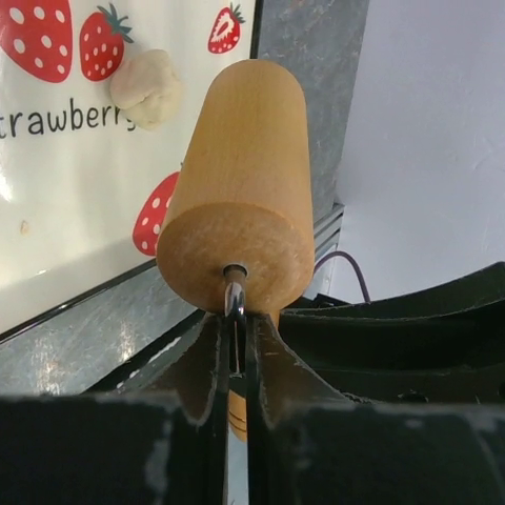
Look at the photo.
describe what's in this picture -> A dark gripper holds a wooden roller by its metal rod, next to a white strawberry-print mat with a small pale lump of what looks like dough on it, all on a grey surface.
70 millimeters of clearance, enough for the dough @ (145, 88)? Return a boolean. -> true
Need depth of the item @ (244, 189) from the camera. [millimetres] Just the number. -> 121
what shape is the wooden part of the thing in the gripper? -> It's a cylinder.
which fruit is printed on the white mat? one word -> Strawberry
